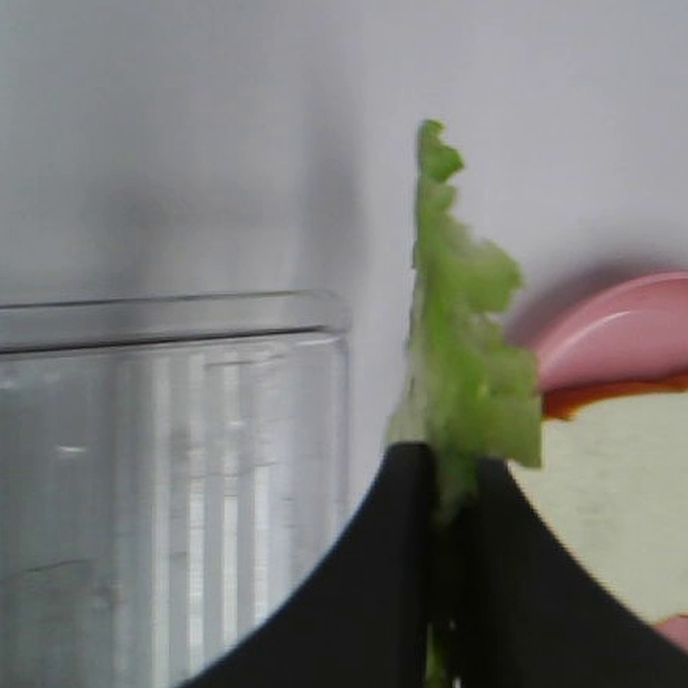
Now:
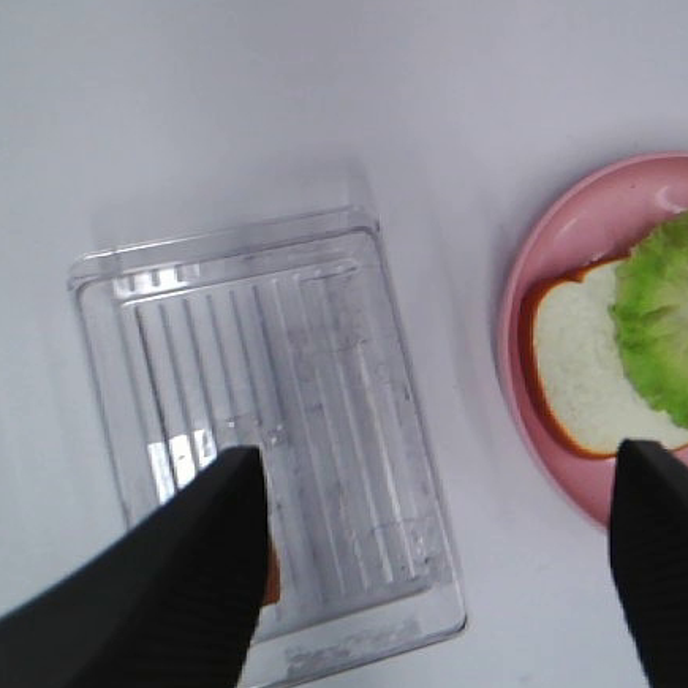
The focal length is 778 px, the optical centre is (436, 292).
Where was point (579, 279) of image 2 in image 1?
[567, 416]
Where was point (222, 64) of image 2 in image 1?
[137, 22]
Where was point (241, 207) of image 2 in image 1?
[129, 245]
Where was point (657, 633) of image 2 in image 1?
on the gripper
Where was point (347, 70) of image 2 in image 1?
[318, 75]
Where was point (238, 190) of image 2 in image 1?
[129, 218]
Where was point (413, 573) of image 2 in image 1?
out of view
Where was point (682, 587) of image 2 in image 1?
on the gripper
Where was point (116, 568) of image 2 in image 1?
on the gripper
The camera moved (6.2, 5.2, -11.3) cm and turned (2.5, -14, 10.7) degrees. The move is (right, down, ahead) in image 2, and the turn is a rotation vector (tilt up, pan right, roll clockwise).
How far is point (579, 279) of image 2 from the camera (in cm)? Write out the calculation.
Same point in image 1: (567, 416)
Lens distortion: small
With the camera's turn undone = (567, 416) rotated by (-2.5, 14, -10.7) degrees = (803, 415)
Parallax in x = 803 − 579 = 224 px
Pixels from centre = 803 − 436 = 367 px
Depth = (focal length × move right − pixels from centre × move ahead) / parallax = (778 × 6.2 − 367 × (-11.3)) / 224 = (4823.6 − (-4147.1)) / 224 = 8970.7 / 224 = 40.0 cm
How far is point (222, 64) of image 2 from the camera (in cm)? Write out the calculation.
Same point in image 1: (137, 22)
Lens distortion: small
With the camera's turn undone = (137, 22) rotated by (-2.5, 14, -10.7) degrees = (304, 114)
Parallax in x = 304 − 222 = 82 px
Pixels from centre = 304 − 436 = -132 px
Depth = (focal length × move right − pixels from centre × move ahead) / parallax = (778 × 6.2 − (-132) × (-11.3)) / 82 = (4823.6 − 1491.6) / 82 = 3332 / 82 = 40.6 cm
